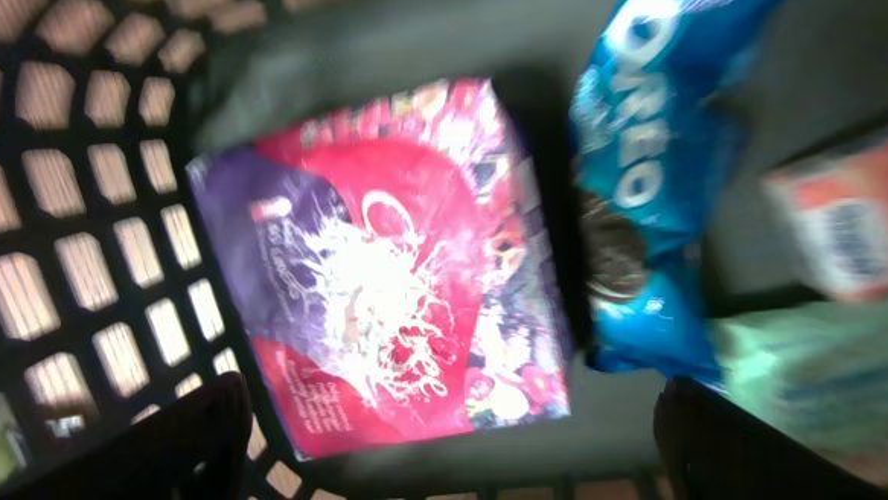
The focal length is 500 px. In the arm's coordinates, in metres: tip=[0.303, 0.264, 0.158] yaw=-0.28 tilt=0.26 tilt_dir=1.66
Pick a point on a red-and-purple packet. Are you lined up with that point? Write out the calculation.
Red-and-purple packet: pixel (393, 262)
Spot straight below the gripper: (468, 281)
Gap right in the image ≈ -0.026 m
Gap up in the image ≈ 0.006 m
Image right, in the arm's axes = (cos(yaw), sin(yaw)) = (cos(-0.28), sin(-0.28)) = (0.961, -0.276)
Image up, in the arm's axes = (-sin(yaw), cos(yaw)) = (0.276, 0.961)
Move = gap right × image right + gap up × image up = -0.026 × (0.961, -0.276) + 0.006 × (0.276, 0.961) = (-0.023, 0.013) m
Target = tip + move = (0.303, 0.264) + (-0.023, 0.013) = (0.280, 0.277) m
Length of the move = √((-0.023)² + 0.013²) = 0.026 m
Lined up (within 0.02 m)? 0.026 ≥ 0.02, so no
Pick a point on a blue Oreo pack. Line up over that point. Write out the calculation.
Blue Oreo pack: pixel (652, 151)
Spot straight below the gripper: (468, 281)
Gap right in the image ≈ 0.063 m
Gap up in the image ≈ 0.043 m
Image right, in the arm's axes = (cos(yaw), sin(yaw)) = (cos(-0.28), sin(-0.28)) = (0.961, -0.276)
Image up, in the arm's axes = (-sin(yaw), cos(yaw)) = (0.276, 0.961)
Move = gap right × image right + gap up × image up = 0.063 × (0.961, -0.276) + 0.043 × (0.276, 0.961) = (0.072, 0.024) m
Target = tip + move = (0.303, 0.264) + (0.072, 0.024) = (0.375, 0.288) m
Length of the move = √(0.072² + 0.024²) = 0.076 m
Lined up before moving (within 0.02 m)? 0.076 ≥ 0.02, so no
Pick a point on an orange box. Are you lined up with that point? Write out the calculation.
Orange box: pixel (858, 226)
Spot straight below the gripper: (468, 281)
Gap right in the image ≈ 0.138 m
Gap up in the image ≈ 0.018 m
Image right, in the arm's axes = (cos(yaw), sin(yaw)) = (cos(-0.28), sin(-0.28)) = (0.961, -0.276)
Image up, in the arm's axes = (-sin(yaw), cos(yaw)) = (0.276, 0.961)
Move = gap right × image right + gap up × image up = 0.138 × (0.961, -0.276) + 0.018 × (0.276, 0.961) = (0.138, -0.021) m
Target = tip + move = (0.303, 0.264) + (0.138, -0.021) = (0.441, 0.243) m
Length of the move = √(0.138² + (-0.021)²) = 0.140 m
Lined up (within 0.02 m)? 0.140 ≥ 0.02, so no
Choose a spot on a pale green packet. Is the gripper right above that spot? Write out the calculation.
Pale green packet: pixel (812, 378)
Spot straight below the gripper: (468, 281)
Gap right in the image ≈ 0.131 m
Gap up in the image ≈ -0.042 m
Image right, in the arm's axes = (cos(yaw), sin(yaw)) = (cos(-0.28), sin(-0.28)) = (0.961, -0.276)
Image up, in the arm's axes = (-sin(yaw), cos(yaw)) = (0.276, 0.961)
Move = gap right × image right + gap up × image up = 0.131 × (0.961, -0.276) + (-0.042) × (0.276, 0.961) = (0.114, -0.077) m
Target = tip + move = (0.303, 0.264) + (0.114, -0.077) = (0.417, 0.187) m
Length of the move = √(0.114² + (-0.077)²) = 0.138 m
Lined up (within 0.02 m)? 0.138 ≥ 0.02, so no
